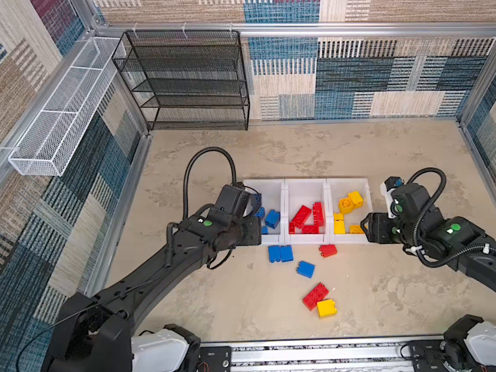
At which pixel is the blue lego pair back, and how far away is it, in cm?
(282, 253), 89.9 cm
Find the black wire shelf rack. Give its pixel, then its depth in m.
(180, 79), 1.115 m
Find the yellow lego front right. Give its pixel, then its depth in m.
(327, 307), 0.806 m
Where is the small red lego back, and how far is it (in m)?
(326, 251), 0.907 m
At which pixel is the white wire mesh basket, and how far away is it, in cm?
(48, 146), 71.3 cm
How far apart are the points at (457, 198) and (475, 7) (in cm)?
55.6
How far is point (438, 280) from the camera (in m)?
0.86
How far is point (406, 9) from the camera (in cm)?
94.1
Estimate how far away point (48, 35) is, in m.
0.79
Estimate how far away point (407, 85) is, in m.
1.16
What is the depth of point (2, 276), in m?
0.66
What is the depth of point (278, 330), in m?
0.80
